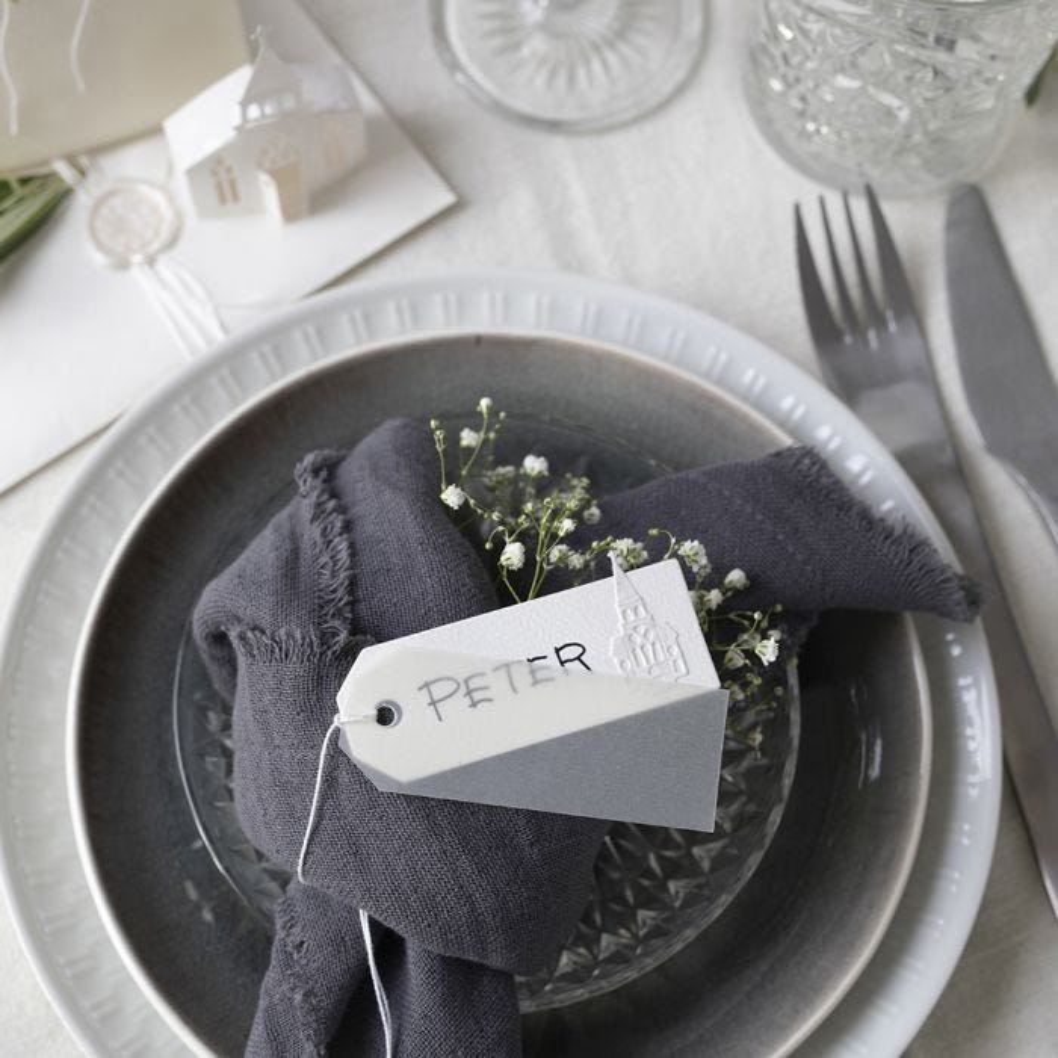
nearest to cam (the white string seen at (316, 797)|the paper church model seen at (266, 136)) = The white string
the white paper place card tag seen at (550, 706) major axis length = 9.4 cm
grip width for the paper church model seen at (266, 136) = 5.4 cm
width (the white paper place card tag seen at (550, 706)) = 5.3 cm
